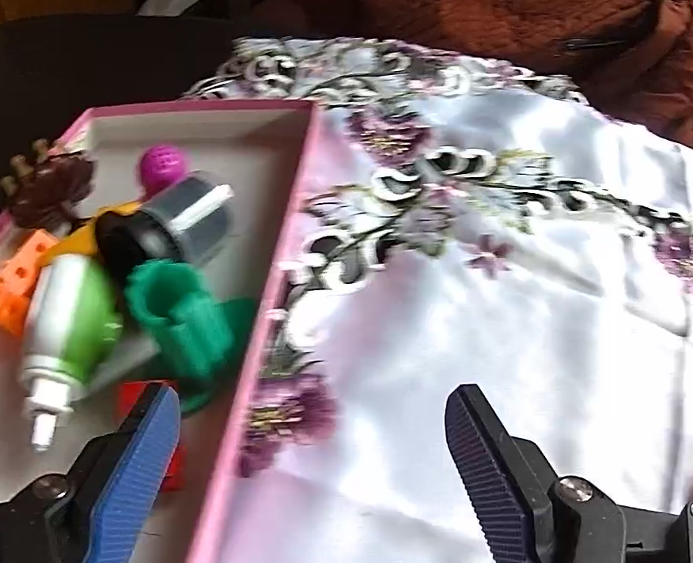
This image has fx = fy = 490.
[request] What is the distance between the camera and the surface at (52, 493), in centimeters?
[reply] 6.7
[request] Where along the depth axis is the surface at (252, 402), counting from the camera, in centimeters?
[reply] 21.5
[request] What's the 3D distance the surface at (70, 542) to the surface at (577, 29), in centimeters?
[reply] 67.9
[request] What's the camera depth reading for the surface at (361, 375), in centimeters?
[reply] 22.1
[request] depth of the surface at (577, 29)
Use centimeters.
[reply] 51.7
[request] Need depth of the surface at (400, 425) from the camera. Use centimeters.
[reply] 20.6
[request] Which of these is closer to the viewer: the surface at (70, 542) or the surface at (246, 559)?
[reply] surface at (70, 542)
